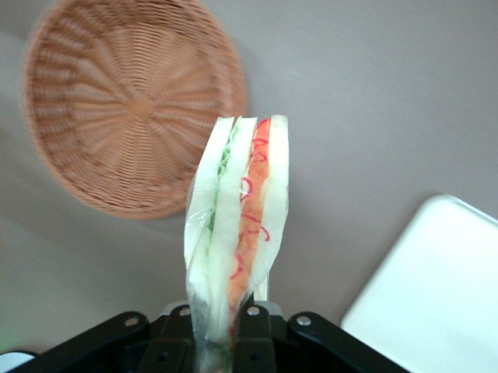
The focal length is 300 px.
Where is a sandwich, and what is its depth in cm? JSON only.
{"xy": [237, 225], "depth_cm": 14.4}
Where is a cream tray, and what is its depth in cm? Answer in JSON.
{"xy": [436, 303], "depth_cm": 44.0}
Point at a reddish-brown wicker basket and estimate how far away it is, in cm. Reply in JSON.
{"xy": [128, 105], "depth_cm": 41.7}
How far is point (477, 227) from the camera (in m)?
0.413
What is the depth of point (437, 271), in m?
0.430
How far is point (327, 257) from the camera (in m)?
0.446
